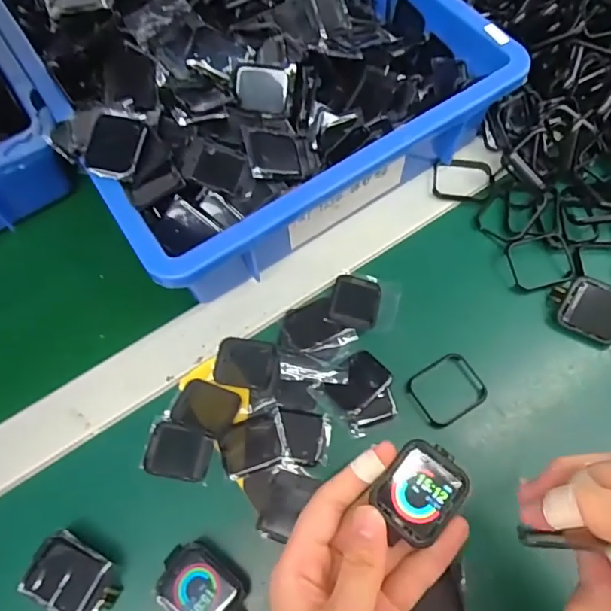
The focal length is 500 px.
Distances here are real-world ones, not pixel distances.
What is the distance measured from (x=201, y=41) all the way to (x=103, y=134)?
0.093m

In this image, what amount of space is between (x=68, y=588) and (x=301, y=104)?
0.320 m

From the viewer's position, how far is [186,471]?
0.307 metres

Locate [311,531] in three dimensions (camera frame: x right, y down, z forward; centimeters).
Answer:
(0.3, 10.9, 24.0)

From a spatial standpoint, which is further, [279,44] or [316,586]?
[279,44]

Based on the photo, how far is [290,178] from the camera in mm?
335

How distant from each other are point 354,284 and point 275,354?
74mm

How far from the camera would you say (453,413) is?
0.318 m

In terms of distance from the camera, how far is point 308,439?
12.26 inches

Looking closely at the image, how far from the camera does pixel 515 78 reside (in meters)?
0.335

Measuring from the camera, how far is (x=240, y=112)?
0.336 m

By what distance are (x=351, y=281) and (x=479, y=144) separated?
161 mm

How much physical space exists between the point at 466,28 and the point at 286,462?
1.063 ft

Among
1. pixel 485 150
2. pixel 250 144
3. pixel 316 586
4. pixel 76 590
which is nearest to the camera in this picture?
pixel 316 586

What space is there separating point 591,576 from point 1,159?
389mm

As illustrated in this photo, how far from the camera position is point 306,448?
0.310 metres

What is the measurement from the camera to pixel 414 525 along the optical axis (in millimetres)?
241

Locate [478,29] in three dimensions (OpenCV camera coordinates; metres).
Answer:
(0.121, -0.193, 0.348)

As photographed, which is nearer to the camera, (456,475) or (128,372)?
(456,475)

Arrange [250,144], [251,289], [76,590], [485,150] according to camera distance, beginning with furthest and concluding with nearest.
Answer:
1. [485,150]
2. [251,289]
3. [250,144]
4. [76,590]

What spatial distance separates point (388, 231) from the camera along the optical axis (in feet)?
1.220

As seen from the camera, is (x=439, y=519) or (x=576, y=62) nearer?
(x=439, y=519)

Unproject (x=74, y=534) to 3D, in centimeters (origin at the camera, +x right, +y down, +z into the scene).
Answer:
(-13.1, 13.0, 28.2)
